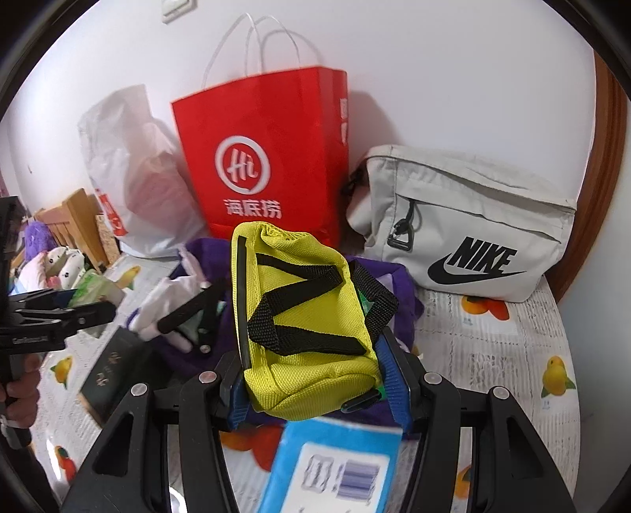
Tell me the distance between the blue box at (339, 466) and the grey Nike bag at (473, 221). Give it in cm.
27.9
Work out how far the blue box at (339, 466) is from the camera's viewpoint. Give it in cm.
12.8
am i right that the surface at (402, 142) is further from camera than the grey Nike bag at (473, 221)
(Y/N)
Y
